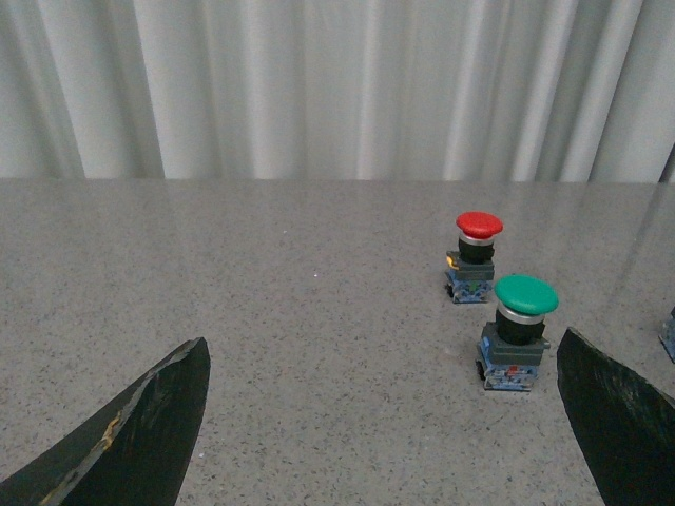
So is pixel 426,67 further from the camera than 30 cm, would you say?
Yes.
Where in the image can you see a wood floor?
I can't spot any wood floor.
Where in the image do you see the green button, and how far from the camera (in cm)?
525,297, 24.9 cm
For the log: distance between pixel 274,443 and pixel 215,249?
26.8 cm.
